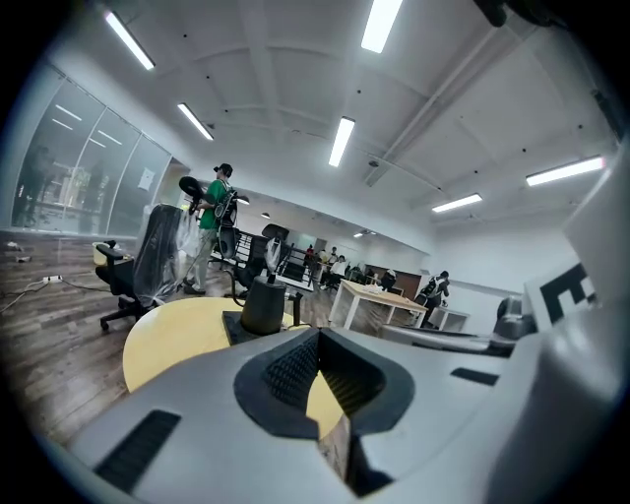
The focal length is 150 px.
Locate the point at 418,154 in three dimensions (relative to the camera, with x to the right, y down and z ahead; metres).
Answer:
(2.164, -2.133, 2.451)

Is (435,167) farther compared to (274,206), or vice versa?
(274,206)

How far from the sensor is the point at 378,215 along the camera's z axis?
431.9 centimetres

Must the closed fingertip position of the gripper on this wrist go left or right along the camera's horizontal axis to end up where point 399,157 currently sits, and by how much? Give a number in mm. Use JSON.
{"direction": "right", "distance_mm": 1813}

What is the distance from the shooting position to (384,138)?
2.53 meters

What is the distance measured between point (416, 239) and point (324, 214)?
3181 millimetres

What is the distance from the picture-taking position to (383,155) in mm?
2992

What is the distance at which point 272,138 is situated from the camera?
11.659 feet

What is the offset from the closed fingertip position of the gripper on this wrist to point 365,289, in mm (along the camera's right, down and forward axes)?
(675, 457, 1902)

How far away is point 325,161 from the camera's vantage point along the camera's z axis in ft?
13.31

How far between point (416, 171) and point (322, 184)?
2585 millimetres

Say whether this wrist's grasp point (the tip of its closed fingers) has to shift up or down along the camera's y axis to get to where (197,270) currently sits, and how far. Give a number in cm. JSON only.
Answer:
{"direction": "down", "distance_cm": 18.7}

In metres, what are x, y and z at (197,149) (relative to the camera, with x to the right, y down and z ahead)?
(-4.157, -3.643, 3.675)

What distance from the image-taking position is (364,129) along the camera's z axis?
2509 millimetres

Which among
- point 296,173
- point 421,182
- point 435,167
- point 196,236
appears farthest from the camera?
point 296,173

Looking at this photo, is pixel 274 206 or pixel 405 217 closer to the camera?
pixel 405 217

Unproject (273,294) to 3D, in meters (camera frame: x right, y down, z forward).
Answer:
(-0.135, 0.126, 0.436)

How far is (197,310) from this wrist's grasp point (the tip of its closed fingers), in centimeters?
57.3

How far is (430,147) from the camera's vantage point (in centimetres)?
215.3

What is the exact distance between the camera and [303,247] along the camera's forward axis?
6.14m

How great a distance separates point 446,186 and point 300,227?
197.51 inches

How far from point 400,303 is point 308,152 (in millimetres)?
4366

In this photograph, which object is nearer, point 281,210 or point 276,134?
point 276,134

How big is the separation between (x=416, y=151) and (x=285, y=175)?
11.466 feet

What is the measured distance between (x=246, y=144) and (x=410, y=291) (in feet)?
25.37

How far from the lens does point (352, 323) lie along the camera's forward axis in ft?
9.00

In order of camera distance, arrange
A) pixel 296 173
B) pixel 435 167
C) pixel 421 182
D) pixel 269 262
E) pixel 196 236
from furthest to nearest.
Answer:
pixel 296 173
pixel 421 182
pixel 435 167
pixel 269 262
pixel 196 236
